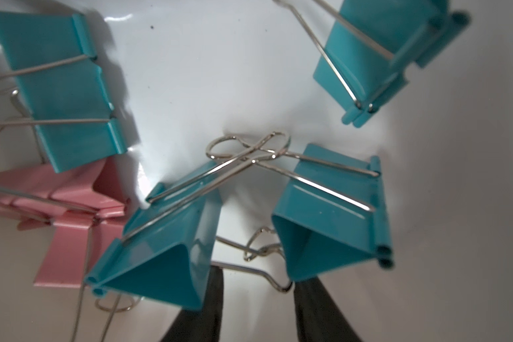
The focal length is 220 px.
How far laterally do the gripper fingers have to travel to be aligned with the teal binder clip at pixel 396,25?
The left-right offset of the teal binder clip at pixel 396,25 with respect to the end effector is 3.5 cm right.
